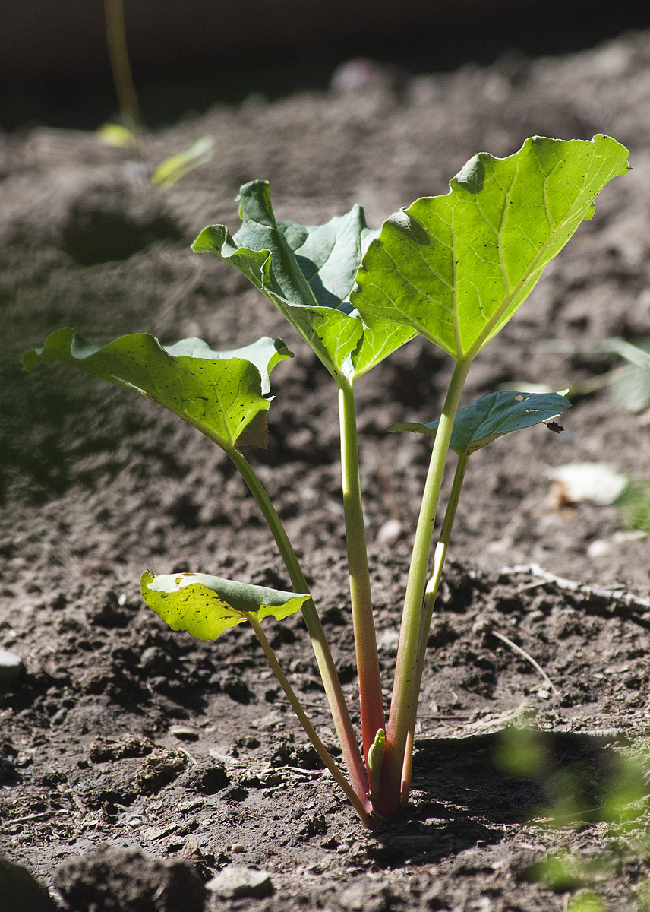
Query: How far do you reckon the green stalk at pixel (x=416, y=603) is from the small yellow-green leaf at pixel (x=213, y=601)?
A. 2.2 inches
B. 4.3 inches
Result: B. 4.3 inches
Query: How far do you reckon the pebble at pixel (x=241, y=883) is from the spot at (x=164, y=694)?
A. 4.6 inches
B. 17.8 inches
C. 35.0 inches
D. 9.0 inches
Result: D. 9.0 inches
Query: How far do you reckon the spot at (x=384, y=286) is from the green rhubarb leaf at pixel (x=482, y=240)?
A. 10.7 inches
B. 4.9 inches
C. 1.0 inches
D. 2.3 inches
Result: D. 2.3 inches
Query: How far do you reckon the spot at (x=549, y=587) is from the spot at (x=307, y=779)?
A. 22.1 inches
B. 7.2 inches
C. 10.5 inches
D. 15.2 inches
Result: C. 10.5 inches
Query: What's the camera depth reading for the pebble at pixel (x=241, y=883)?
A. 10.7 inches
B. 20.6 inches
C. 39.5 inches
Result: B. 20.6 inches
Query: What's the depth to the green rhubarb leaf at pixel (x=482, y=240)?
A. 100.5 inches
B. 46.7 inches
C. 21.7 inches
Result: C. 21.7 inches
